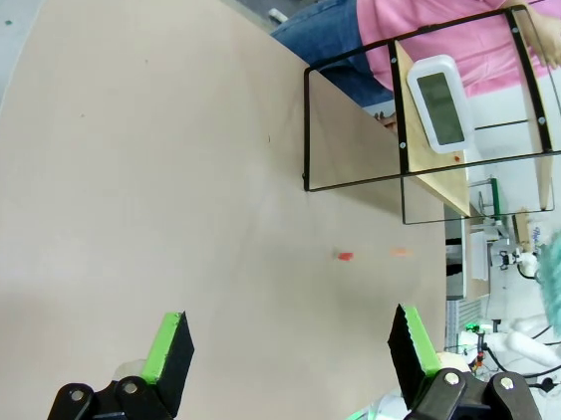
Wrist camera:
**Question:** What's the length of the vector from the spot at (270, 48) to the spot at (42, 252)? (Unit: cm) Roughly is fine.
**Answer:** 41 cm

**Question:** Which object, the spot at (42, 252) or the spot at (437, 193), has more distance to the camera?
**Answer:** The spot at (437, 193)

**Question:** depth from camera for the spot at (136, 406)
(Unit: cm) Roughly is fine.
**Answer:** 8 cm

**Question:** Compare the depth of the spot at (91, 255) and the spot at (432, 175). Which is farther?
**Answer:** The spot at (432, 175)

